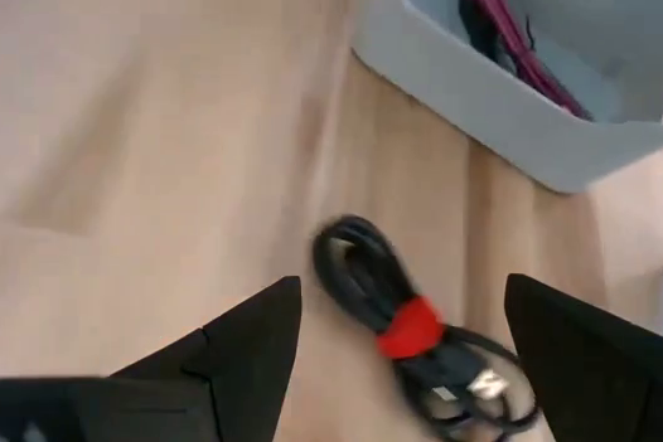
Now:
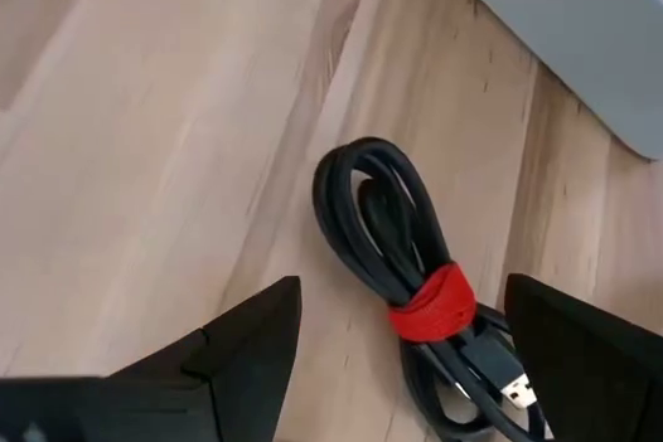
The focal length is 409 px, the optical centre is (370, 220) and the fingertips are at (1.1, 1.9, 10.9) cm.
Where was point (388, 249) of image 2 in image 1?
[371, 293]
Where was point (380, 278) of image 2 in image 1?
[366, 315]
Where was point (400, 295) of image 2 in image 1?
[383, 325]
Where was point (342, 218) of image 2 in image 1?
[335, 275]
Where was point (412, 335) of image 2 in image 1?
[395, 354]
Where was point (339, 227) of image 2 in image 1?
[334, 282]
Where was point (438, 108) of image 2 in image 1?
[396, 183]
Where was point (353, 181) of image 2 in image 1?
[340, 248]
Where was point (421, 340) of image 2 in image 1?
[402, 357]
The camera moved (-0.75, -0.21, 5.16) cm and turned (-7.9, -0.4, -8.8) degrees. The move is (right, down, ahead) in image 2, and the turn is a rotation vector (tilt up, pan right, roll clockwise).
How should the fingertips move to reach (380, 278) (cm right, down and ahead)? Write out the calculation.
Match in image 1: (366, 315)
Lens distortion: small
Corrected for the turn = (366, 315) rotated by (7.9, 0.4, 8.8) degrees = (359, 256)
Shift in y = 256 - 278 = -22 px
Pixels from centre = 256 - 220 = 36 px
Depth = (focal length × move down - pixels from centre × move ahead) / shift = (409 × (-0.21) - 36 × 5.16) / (-22) = (-85.89 - 185.76) / (-22) = -271.65 / (-22) = 12.3 cm
Right of the camera = (x - centre x) × depth / focal length = (380 - 370) × 12.3 / 409 = 0.3 cm
Down from the camera = (y - centre y) × depth / focal length = (278 - 220) × 12.3 / 409 = 1.7 cm
From the fingertips = (right, down, depth) - fingertips = (0.3, 1.7, 12.3) - (1.1, 1.9, 10.9) = (-0.8, -0.2, 1.4) cm
Between the fingers? maybe
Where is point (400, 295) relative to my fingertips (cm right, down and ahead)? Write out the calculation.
Match in image 1: (383, 325)
Lens distortion: small
Corrected for the turn = (383, 325) rotated by (7.9, 0.4, 8.8) degrees = (374, 268)
Shift in y = 268 - 295 = -27 px
Pixels from centre = 268 - 220 = 48 px
Depth = (focal length × move down - pixels from centre × move ahead) / shift = (409 × (-0.21) - 48 × 5.16) / (-27) = (-85.89 - 247.68) / (-27) = -333.57 / (-27) = 12.4 cm
Right of the camera = (x - centre x) × depth / focal length = (400 - 370) × 12.4 / 409 = 0.9 cm
Down from the camera = (y - centre y) × depth / focal length = (295 - 220) × 12.4 / 409 = 2.3 cm
From the fingertips = (right, down, depth) - fingertips = (0.9, 2.3, 12.4) - (1.1, 1.9, 10.9) = (-0.2, 0.4, 1.5) cm
Between the fingers? maybe
